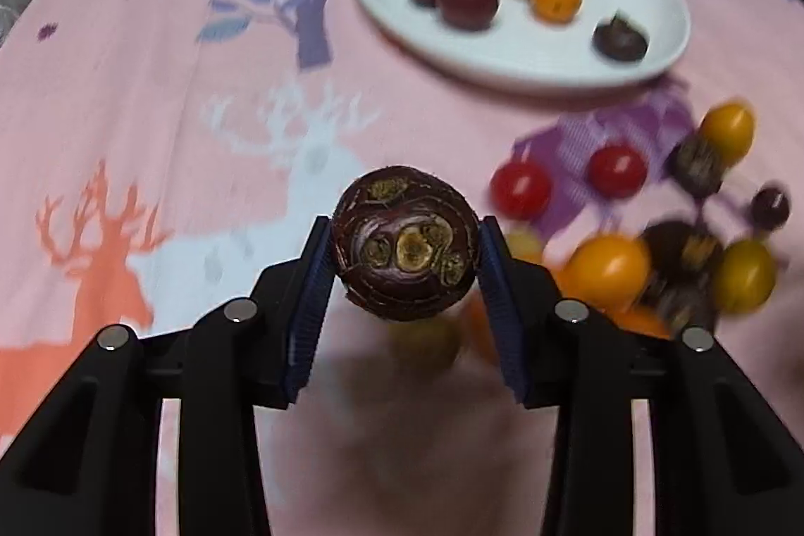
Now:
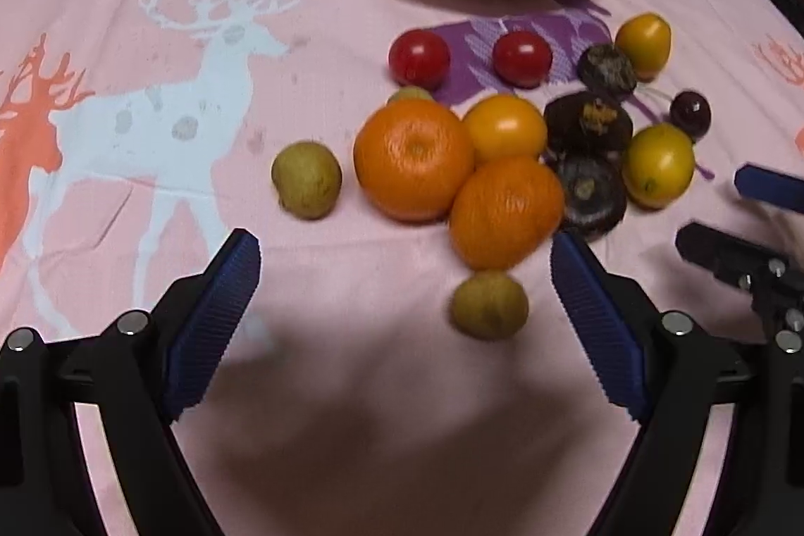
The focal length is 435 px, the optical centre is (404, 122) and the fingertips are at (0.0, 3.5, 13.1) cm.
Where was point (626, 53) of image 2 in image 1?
[712, 147]
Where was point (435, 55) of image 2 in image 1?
[538, 189]
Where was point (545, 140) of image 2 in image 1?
[647, 277]
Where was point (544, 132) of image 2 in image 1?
[646, 268]
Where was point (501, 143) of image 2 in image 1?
[609, 289]
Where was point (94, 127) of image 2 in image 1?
[181, 275]
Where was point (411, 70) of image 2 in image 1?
[517, 208]
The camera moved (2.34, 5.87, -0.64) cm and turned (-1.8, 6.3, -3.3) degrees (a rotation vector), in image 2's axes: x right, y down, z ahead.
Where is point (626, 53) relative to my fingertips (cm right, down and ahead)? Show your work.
Same point in image 1: (712, 147)
Lens distortion: too large to triangulate
Depth by eye: about 23.6 cm
Right of the camera: about 13.5 cm
Down from the camera: about -4.2 cm
From the fingertips = (right, down, depth) - fingertips = (13.5, -4.2, 23.6) - (0.0, 3.5, 13.1) = (13.5, -7.7, 10.5) cm
Is that point where the fingertips would close? no
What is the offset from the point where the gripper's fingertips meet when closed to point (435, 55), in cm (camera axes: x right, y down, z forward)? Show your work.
Same point in image 1: (538, 189)
Lens distortion: small
With the camera's turn undone = (538, 189) rotated by (1.8, -6.3, 3.3) degrees = (483, 179)
Parallax in y = 179 - 55 = 124 px
Pixels from centre = 179 - 122 = 57 px
Depth = (focal length * move down - pixels from centre * move ahead) / parallax = (435 * 5.87 - 57 * (-0.64)) / 124 = (2553.45 - (-36.48)) / 124 = 2589.93 / 124 = 20.9 cm
Right of the camera = (x - centre x) * depth / focal length = (435 - 404) * 20.9 / 435 = 1.5 cm
Down from the camera = (y - centre y) * depth / focal length = (55 - 122) * 20.9 / 435 = -3.2 cm
From the fingertips = (right, down, depth) - fingertips = (1.5, -3.2, 20.9) - (0.0, 3.5, 13.1) = (1.5, -6.7, 7.8) cm
Is that point where the fingertips would close? no
